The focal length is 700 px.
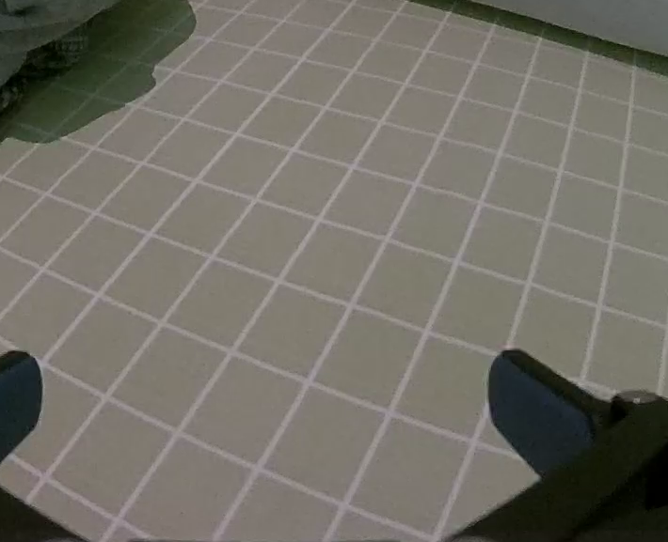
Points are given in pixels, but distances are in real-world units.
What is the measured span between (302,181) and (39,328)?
0.543 feet

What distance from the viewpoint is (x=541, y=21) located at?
51.4cm

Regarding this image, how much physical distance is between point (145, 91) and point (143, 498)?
289mm

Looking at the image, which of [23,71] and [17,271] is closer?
[17,271]

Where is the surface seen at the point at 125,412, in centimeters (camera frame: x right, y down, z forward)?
(-9.1, 6.5, 29.8)

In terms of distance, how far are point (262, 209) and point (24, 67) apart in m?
0.219

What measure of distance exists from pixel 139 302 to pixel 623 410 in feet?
0.928

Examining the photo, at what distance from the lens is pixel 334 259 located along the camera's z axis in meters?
0.357

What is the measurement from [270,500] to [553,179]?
242mm

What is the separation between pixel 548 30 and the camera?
1.659 feet

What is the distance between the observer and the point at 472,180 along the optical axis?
39.4 cm

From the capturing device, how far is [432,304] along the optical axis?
33.7cm

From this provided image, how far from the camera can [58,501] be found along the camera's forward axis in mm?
268

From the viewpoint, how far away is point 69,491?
27.2 centimetres

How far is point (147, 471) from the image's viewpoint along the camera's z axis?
11.01 inches

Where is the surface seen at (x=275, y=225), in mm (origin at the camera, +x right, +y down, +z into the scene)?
(-31, -24, 372)

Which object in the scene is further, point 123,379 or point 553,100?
point 553,100

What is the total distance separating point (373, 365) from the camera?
0.316 meters

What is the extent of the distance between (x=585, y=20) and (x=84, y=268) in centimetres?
38.4

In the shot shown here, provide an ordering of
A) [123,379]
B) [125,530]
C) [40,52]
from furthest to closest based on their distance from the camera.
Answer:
1. [40,52]
2. [123,379]
3. [125,530]

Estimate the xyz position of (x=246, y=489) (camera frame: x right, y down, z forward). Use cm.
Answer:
(-3.4, 9.0, 27.6)

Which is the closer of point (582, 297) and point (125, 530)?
point (125, 530)

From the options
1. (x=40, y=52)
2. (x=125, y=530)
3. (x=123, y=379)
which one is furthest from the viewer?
(x=40, y=52)
